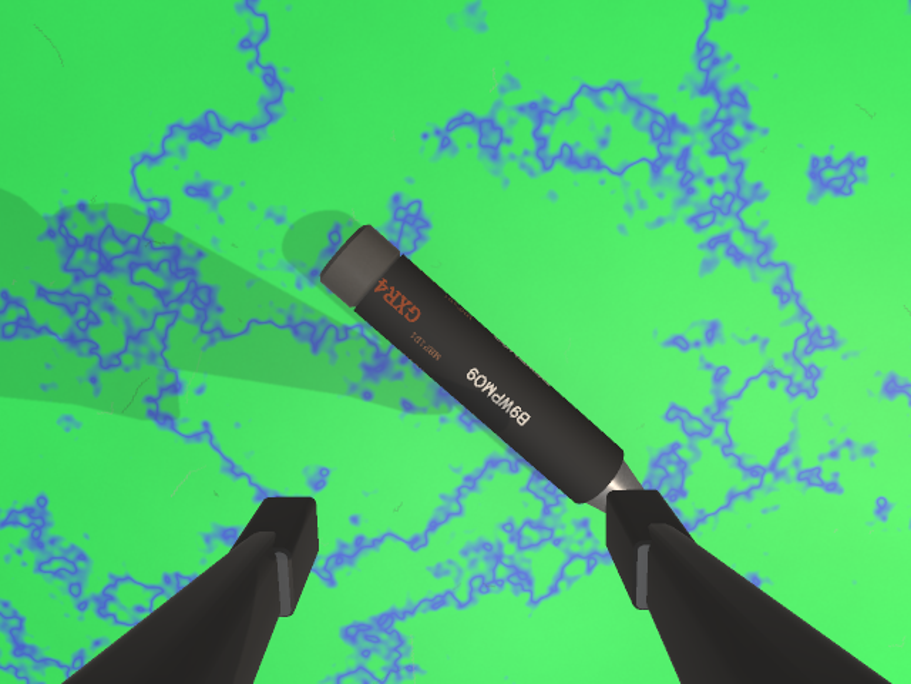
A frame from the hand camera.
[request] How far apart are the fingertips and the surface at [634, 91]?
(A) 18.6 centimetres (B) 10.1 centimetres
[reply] (B)
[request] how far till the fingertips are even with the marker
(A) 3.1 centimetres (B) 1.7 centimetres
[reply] (A)
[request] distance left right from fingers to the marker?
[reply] Right: 0.3 centimetres.
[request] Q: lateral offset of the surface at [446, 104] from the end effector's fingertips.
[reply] Left: 0.3 centimetres.
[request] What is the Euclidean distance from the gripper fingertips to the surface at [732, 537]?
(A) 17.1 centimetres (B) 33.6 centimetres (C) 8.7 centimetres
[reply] (C)
